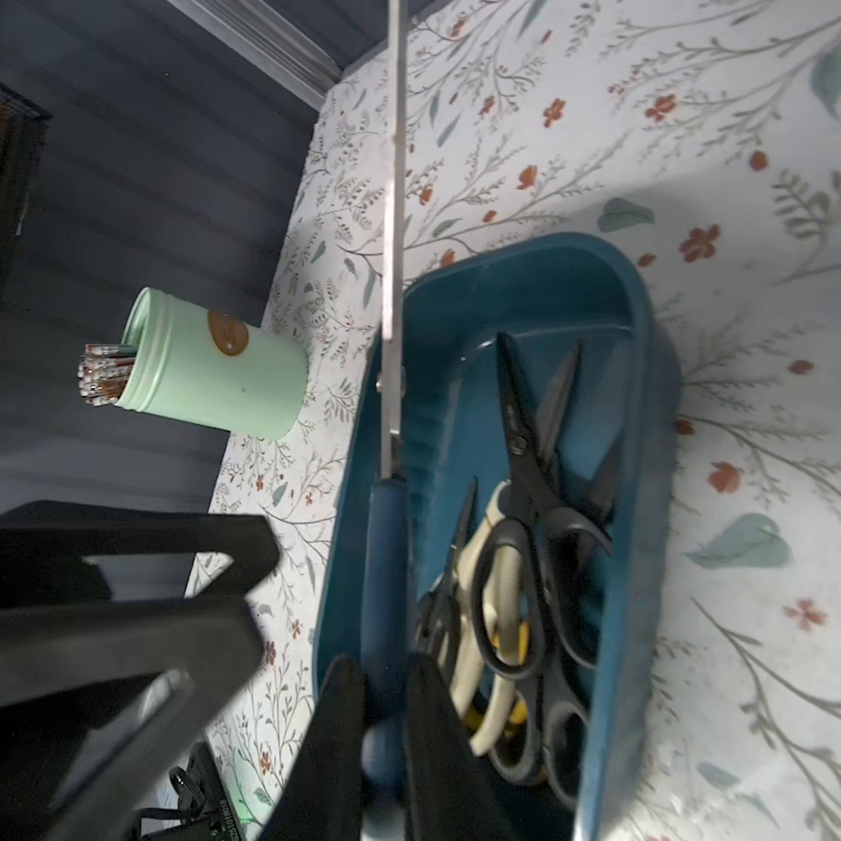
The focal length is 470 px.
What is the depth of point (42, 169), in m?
0.509
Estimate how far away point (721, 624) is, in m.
0.181
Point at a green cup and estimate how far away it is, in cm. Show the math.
Position in the image: (221, 375)
Endpoints: (138, 348), (305, 387)
Size in the image = sqrt((305 - 138)**2 + (387 - 348)**2) = 171 px
Physical size ~ 15.2 cm
Depth = focal length * physical size / size in the image = 470 * 15.2 / 171 = 41.8 cm
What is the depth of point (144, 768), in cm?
8.9
